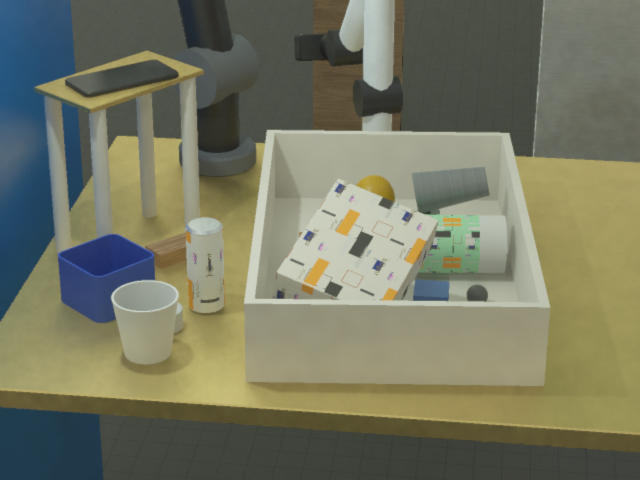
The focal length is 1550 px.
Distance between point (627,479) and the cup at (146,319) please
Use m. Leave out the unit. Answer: 1.51
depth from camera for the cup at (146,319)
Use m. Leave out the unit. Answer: 2.08
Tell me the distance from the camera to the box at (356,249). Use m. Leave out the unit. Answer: 2.14
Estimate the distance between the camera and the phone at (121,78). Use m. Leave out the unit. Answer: 2.32
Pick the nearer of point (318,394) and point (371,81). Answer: point (318,394)
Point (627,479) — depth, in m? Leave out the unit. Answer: 3.25
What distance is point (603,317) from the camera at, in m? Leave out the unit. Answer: 2.25
